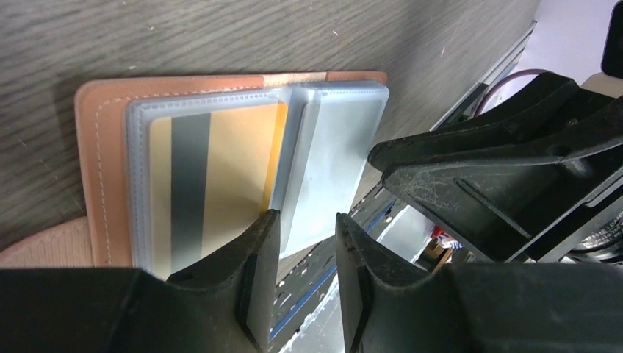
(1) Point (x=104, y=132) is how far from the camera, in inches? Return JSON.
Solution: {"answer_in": 3.2}
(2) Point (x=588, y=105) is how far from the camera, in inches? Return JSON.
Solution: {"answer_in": 6.6}
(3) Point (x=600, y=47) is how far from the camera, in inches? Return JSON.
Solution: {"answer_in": 18.9}
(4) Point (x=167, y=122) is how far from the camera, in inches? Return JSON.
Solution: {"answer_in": 3.5}
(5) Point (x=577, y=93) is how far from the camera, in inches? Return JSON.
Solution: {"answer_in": 6.8}
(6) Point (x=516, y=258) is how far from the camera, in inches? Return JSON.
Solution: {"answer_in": 6.5}
